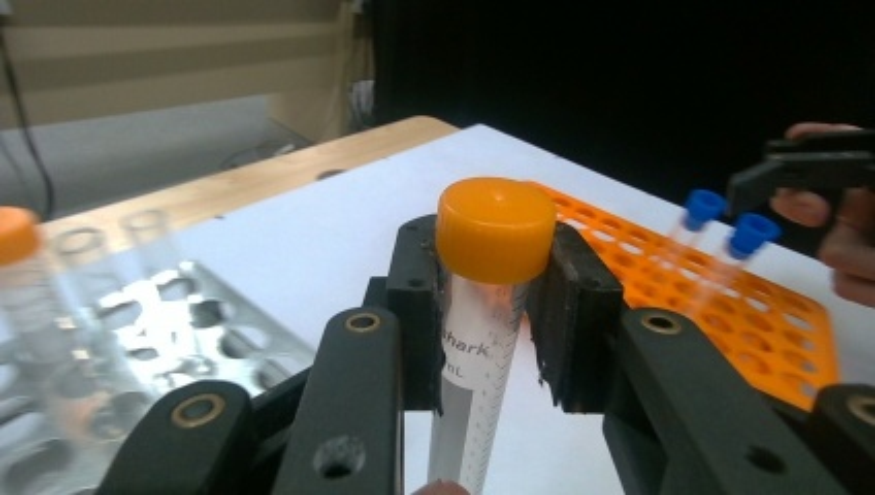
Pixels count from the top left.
Which is nearer in depth, the orange-capped tube at pixel (x=496, y=213) or the blue cap at pixel (x=758, y=232)? Reply in plain English. Between the orange-capped tube at pixel (x=496, y=213) and the blue cap at pixel (x=758, y=232), the lens is nearest to the orange-capped tube.
What's the grasp width for the blue cap at pixel (x=758, y=232)? Reply in plain English. The blue cap at pixel (x=758, y=232) is roughly 1.5 cm across.
